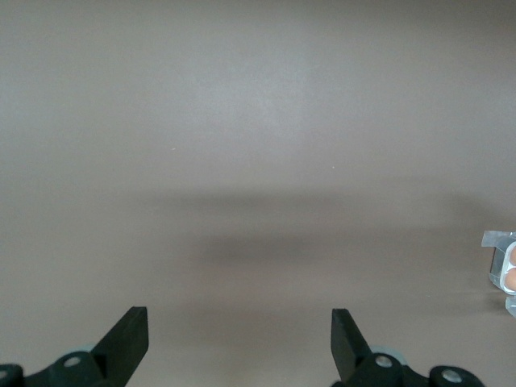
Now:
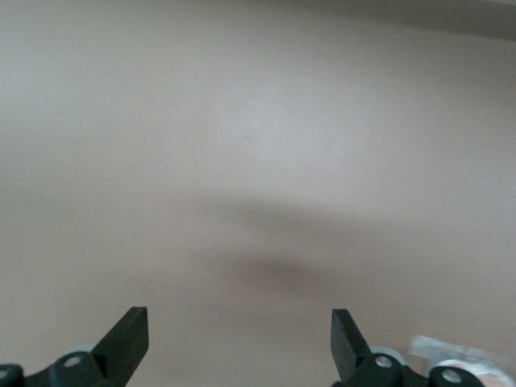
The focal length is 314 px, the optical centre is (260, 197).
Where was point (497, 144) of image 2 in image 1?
out of view
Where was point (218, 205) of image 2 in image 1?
[315, 158]
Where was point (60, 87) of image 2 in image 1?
[158, 82]
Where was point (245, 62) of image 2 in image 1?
[320, 32]
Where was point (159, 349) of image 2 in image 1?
[281, 290]
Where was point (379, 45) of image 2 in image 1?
out of view
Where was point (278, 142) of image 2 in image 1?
[357, 96]
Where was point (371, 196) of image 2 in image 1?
[437, 126]
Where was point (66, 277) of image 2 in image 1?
[191, 249]
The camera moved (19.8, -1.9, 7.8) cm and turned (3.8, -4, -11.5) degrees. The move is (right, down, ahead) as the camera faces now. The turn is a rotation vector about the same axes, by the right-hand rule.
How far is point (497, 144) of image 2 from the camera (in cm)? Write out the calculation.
Same point in image 1: out of view, so can't triangulate
Depth by eye ≈ 40.7 cm
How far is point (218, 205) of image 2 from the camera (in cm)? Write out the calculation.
Same point in image 1: (315, 158)
Lens distortion: small
With the camera's turn undone = (315, 158) rotated by (-3.8, 4, 11.5) degrees = (342, 192)
Shift in x = 342 − 218 = 124 px
Pixels from centre = 342 − 260 = 82 px
Depth = (focal length × move right − pixels from centre × move ahead) / shift = (314 × 19.8 − 82 × 7.8) / 124 = (6217.2 − 639.6) / 124 = 5577.6 / 124 = 45.0 cm
